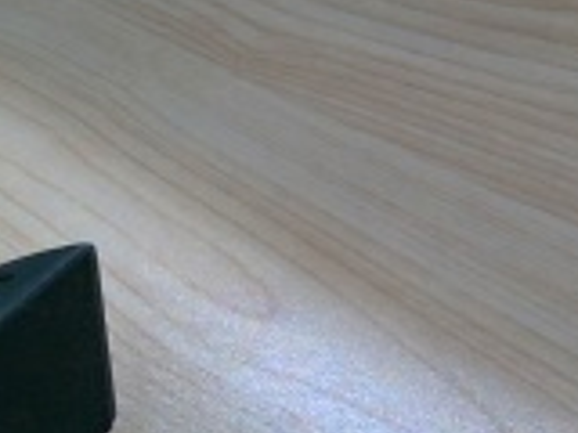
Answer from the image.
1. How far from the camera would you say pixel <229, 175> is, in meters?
About 0.225 m
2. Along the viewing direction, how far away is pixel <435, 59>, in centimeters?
About 26.3 cm
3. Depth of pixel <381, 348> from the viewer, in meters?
About 0.178 m
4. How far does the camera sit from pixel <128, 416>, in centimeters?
About 17.0 cm
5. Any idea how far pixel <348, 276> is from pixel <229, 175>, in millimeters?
About 51 mm
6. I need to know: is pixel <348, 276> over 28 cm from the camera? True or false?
False
